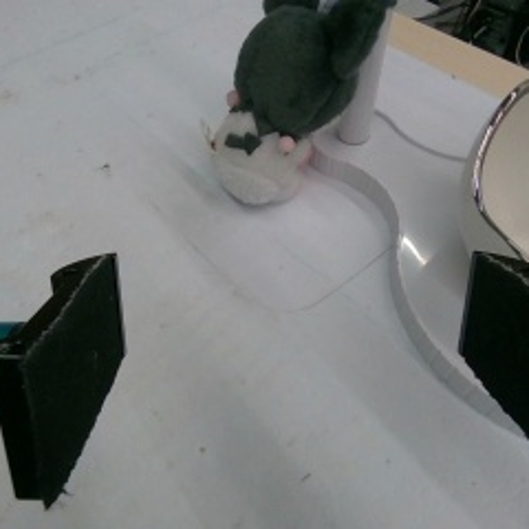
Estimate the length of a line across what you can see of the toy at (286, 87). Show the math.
Real size ≈ 5.7 cm
Edges: (236, 65), (341, 112)
Size in the image = √((341 - 236)² + (112 - 65)²) = 115 px
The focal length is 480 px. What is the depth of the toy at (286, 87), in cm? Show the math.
Depth = focal length × real size / size in the image = 480 × 5.7 / 115 = 23.8 cm
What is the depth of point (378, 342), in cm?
22.9
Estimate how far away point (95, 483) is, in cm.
19.6
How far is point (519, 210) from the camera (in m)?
0.235
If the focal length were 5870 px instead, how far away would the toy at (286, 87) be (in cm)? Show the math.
Depth = focal length × real size / size in the image = 5870 × 5.7 / 115 = 290.9 cm
